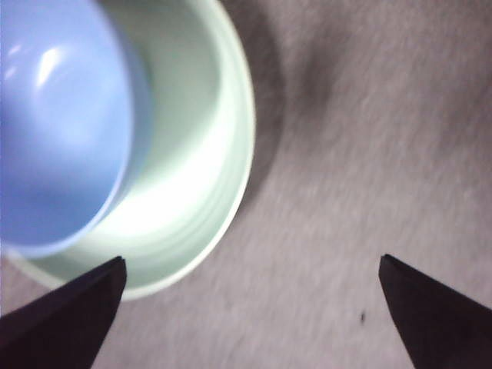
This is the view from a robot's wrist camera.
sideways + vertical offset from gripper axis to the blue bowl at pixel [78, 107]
left: 111mm; up: 37mm
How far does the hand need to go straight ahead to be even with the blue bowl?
roughly 120mm
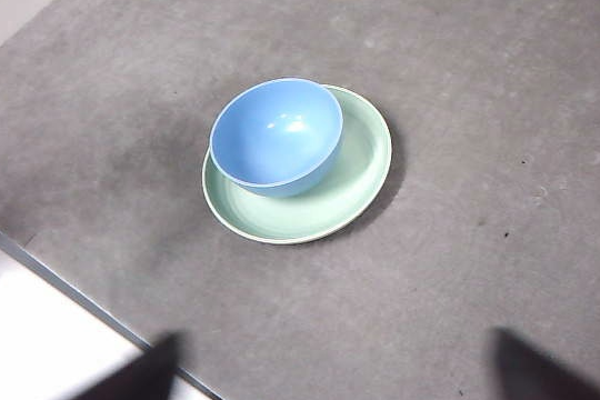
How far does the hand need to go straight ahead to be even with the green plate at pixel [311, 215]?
roughly 364mm
